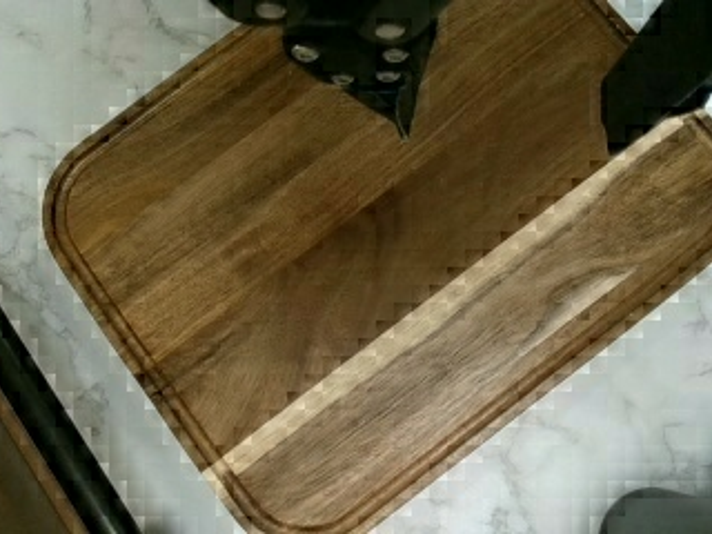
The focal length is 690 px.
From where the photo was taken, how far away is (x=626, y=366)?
433mm

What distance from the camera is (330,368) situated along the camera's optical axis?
1.416 ft

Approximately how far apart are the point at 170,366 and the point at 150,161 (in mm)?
136

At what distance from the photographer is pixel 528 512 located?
42.6 centimetres

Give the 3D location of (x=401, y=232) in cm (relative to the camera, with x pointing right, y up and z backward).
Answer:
(2.9, 2.2, -44.1)

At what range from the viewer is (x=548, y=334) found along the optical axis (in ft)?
1.406

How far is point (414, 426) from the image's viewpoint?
1.391 ft

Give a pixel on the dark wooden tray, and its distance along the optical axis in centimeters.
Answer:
(386, 290), 43.7 centimeters

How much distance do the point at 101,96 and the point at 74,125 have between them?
27mm

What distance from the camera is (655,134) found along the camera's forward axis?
439mm

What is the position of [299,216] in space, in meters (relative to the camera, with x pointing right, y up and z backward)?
(-0.037, 0.033, -0.447)

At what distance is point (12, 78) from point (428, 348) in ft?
1.129

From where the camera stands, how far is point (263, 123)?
0.457m

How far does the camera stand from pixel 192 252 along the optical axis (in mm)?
449

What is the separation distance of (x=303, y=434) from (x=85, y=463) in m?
0.124
